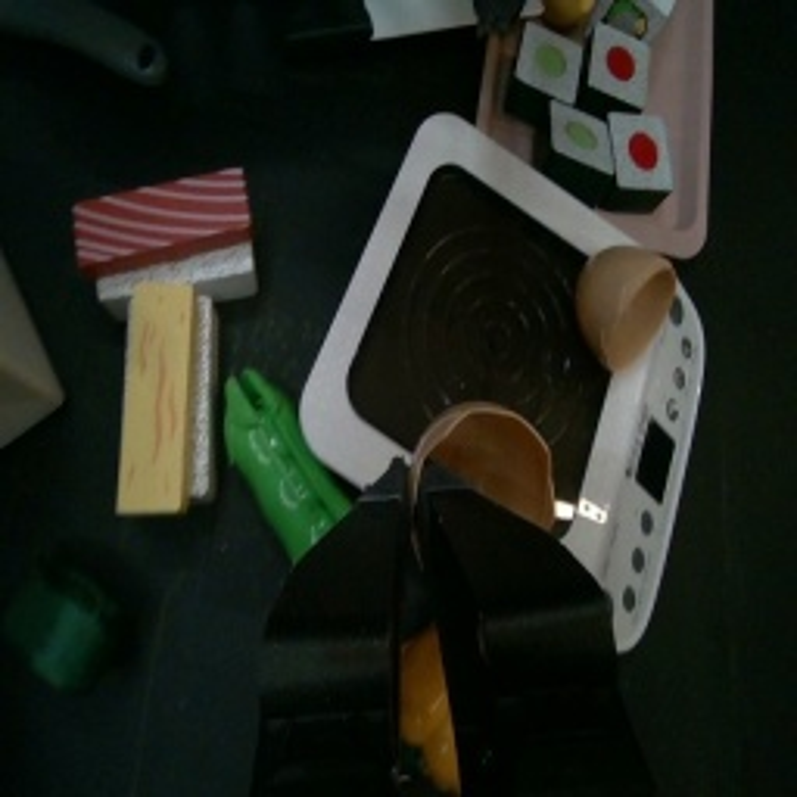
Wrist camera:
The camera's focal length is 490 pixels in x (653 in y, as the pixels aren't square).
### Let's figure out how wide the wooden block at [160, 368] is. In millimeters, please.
around 25 mm

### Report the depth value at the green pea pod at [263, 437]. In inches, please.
around 7.8 in

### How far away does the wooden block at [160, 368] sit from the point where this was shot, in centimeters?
around 19.5 cm

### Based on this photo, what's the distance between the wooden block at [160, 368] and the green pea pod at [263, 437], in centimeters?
around 4.6 cm

